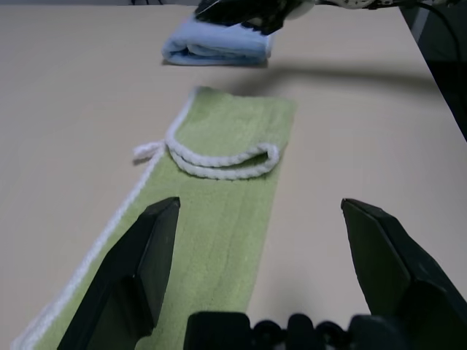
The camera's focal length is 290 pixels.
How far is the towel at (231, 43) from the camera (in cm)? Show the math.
True span ≈ 16.8 cm
Opposite edges: (167, 40), (271, 45)
Span in the image = √((271 - 167)² + (45 - 40)²) = 104 px
Distance = focal length · true span / span in the image = 290 · 16.8 / 104 = 46.8 cm
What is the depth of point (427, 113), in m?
0.342
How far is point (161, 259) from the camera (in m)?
0.100
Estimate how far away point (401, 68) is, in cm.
42.8
